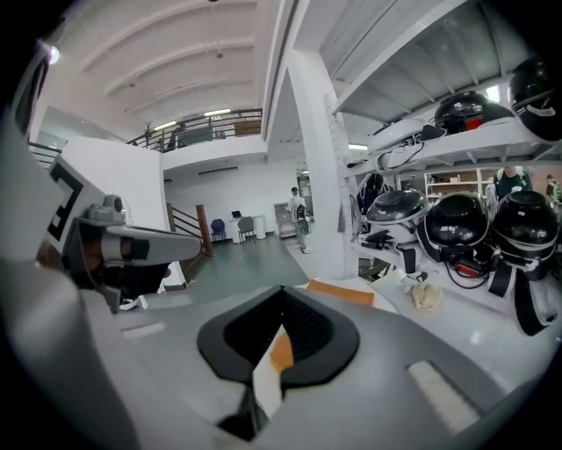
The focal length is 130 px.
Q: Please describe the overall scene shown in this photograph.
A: The photograph shows a bright, high-ceilinged indoor workspace with white walls, seen through a wide-angle lens with parts of a grey device in the foreground. On the right, several glossy black, rounded devices with straps rest on a white shelf and the white surface below it. In the background, people are present, along with chairs, a desk and an upper level bordered by a railing.
Q: Which is closer: the spot located at (x=338, y=291), pixel (x=254, y=102)?
A: the spot located at (x=338, y=291)
Q: What distance is pixel (x=260, y=245) from the camera at? In m, please.
A: 3.42 metres
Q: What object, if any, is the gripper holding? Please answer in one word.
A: Nothing
Q: Along the camera's viewing axis, how much farther is pixel (x=189, y=178) than pixel (x=171, y=138)? In m, please.
A: 0.88 metres
